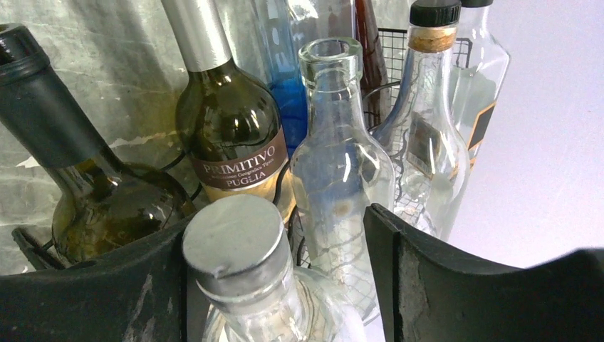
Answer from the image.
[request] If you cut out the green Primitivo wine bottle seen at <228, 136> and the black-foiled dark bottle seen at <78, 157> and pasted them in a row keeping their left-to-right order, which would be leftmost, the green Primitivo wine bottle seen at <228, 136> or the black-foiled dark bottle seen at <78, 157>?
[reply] the black-foiled dark bottle
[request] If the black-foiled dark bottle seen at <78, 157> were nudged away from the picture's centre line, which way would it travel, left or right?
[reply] left
